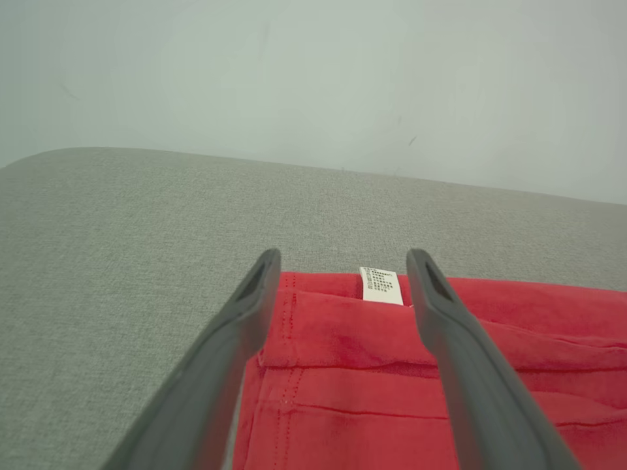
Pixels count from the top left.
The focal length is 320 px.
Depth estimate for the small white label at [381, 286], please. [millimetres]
The distance between the lens and the small white label at [381, 286] is 195 millimetres.
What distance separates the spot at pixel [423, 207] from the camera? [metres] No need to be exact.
Along the camera's viewing axis, the spot at pixel [423, 207] is 0.33 metres out.
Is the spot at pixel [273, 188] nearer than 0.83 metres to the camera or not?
Yes
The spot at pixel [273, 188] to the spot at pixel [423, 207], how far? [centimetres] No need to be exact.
In the real scene, the spot at pixel [273, 188] and the spot at pixel [423, 207] are separated by 16 centimetres, point to point.
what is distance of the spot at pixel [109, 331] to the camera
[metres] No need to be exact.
The camera sees the spot at pixel [109, 331] at a depth of 0.19 metres.
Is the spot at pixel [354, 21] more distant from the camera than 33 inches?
No
